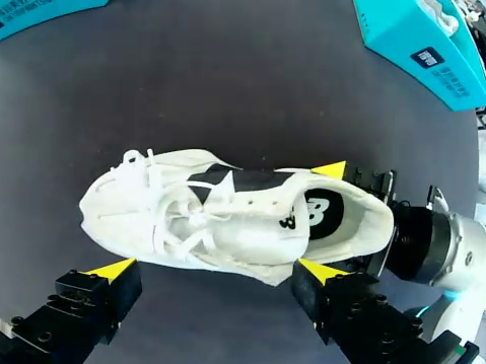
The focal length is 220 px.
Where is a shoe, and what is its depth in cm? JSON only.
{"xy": [230, 217], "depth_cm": 14.7}
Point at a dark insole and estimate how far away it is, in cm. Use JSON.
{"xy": [326, 214], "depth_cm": 20.3}
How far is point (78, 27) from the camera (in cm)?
20.7
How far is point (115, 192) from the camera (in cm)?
17.1
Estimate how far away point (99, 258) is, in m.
0.23
